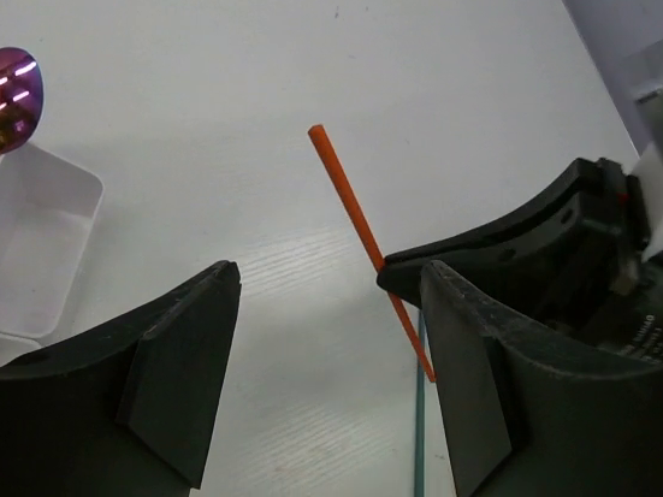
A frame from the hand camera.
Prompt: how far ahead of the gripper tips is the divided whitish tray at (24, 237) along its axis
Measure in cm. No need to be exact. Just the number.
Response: 9

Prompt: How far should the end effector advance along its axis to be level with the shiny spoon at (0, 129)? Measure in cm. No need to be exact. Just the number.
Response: 9

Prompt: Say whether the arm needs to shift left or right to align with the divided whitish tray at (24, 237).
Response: left

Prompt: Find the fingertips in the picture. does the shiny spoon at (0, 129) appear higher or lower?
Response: higher

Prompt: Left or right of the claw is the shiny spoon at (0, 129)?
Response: left

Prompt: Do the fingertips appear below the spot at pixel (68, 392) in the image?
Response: no

